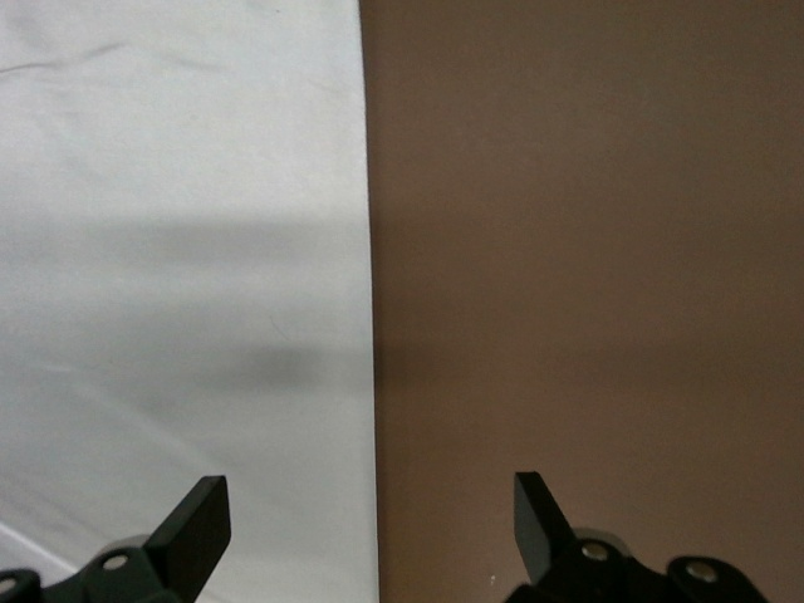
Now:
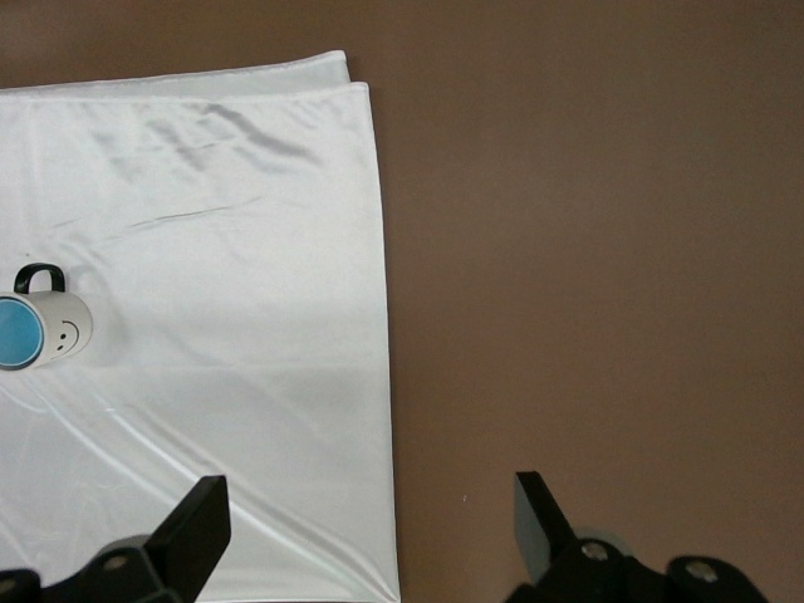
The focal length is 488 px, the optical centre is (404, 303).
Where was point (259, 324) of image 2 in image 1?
[134, 300]
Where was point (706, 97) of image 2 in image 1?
out of view
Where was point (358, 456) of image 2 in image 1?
[319, 522]
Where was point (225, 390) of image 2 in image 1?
[81, 412]
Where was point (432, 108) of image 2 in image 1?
out of view
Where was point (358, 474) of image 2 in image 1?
[319, 548]
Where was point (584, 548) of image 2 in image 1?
on the gripper
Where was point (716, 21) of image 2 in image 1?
out of view
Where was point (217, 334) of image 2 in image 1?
[58, 316]
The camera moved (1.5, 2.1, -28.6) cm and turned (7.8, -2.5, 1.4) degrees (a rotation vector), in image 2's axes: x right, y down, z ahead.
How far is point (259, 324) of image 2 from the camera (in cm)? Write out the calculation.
Match in image 1: (134, 300)
Lens distortion: small
Without the rotation = (134, 300) rotated by (-7.8, 2.5, -1.4) degrees = (160, 372)
Disparity in x = 160 - 259 = -99 px
Pixels from centre = 160 - 404 = -244 px
Depth = (focal length * move right - pixels from centre * move ahead) / disparity = (488 * 1.5 - (-244) * (-28.6)) / (-99) = (732 - 6978.4) / (-99) = -6246.4 / (-99) = 63.1 cm
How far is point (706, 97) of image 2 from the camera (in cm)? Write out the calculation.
Match in image 1: out of view, so can't triangulate
Depth ~ 57.0 cm
